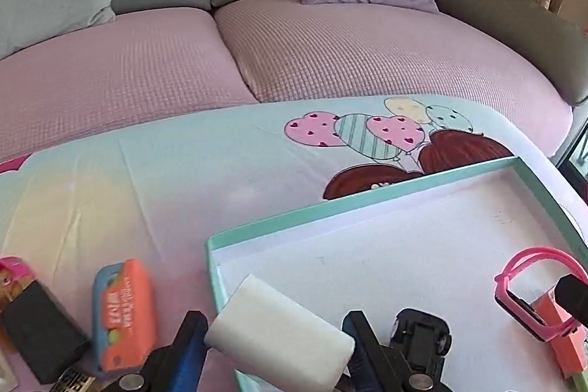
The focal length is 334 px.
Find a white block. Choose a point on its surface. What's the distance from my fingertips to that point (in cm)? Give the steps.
Where the fingertips would meet: pixel (271, 321), depth: about 13.1 cm
White block: pixel (279, 349), depth: about 9.3 cm
Forward = object depth - fingertip depth = 9.3 - 13.1 = -3.8 cm
Right of the fingertips: about 0.2 cm
Down from the fingertips: about -0.1 cm
Straight-line distance = sqrt(forward^2 + right^2 + down^2) = sqrt((-3.8)^2 + 0.2^2 + (-0.1)^2) = 3.8 cm
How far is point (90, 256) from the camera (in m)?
0.217
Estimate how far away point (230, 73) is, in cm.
43.4
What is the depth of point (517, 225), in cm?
23.9
